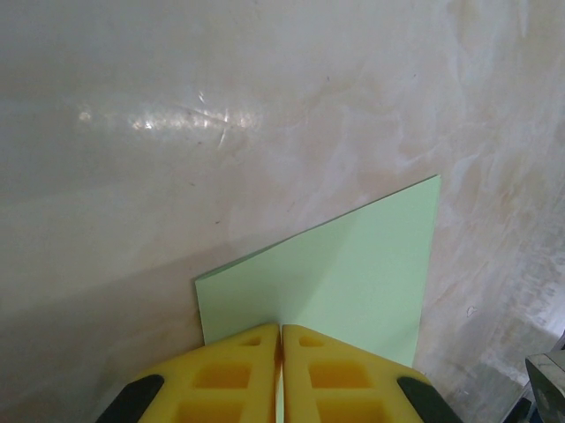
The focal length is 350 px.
Prompt: Between the surface at <199, 240> and the surface at <252, 119>, how far is it in meters? Tell me briefly.
Response: Straight line: 0.027 metres.

Prompt: Range to the surface at <266, 228> in meters? Tell me briefly.
Response: Its depth is about 0.080 metres.

Prompt: need distance the surface at <379, 359> to the surface at <454, 235>
Answer in meters. Tell me briefly.
Response: My estimate is 0.099 metres.

Prompt: Work out how far the surface at <379, 359> is from the camera's viewpoint. Answer in meters. Tell me briefly.
Response: 0.071 metres or so.

Prompt: distance from camera to the surface at <252, 119> in meters? Tell me briefly.
Response: 0.070 metres.

Prompt: How far from the surface at <266, 228> is the surface at <509, 42> in meters? Tell me briefly.
Response: Best guess: 0.126 metres.

Prompt: What's the distance from my viewpoint to the surface at <454, 235> in meters? Tell me briefly.
Response: Maybe 0.151 metres.

Prompt: Camera distance of the surface at <199, 240> in meters? Tell me briefly.
Response: About 0.070 metres from the camera.

